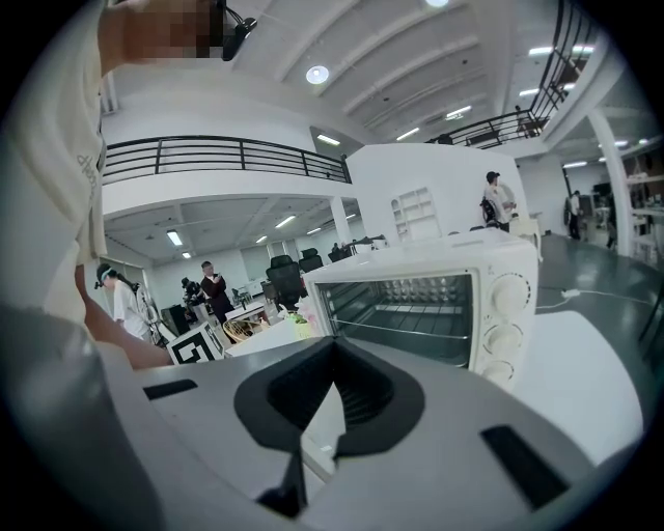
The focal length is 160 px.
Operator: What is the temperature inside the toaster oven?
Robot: I can't tell the oven's temperature from a photo.
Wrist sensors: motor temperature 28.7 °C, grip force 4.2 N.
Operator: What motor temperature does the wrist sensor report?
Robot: The reported motor temperature is 28.7 °C.
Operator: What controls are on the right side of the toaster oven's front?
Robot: There are round knobs arranged in a vertical column.
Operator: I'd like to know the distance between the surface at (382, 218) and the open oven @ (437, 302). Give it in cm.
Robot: approx. 382cm
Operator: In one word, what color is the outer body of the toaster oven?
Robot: White
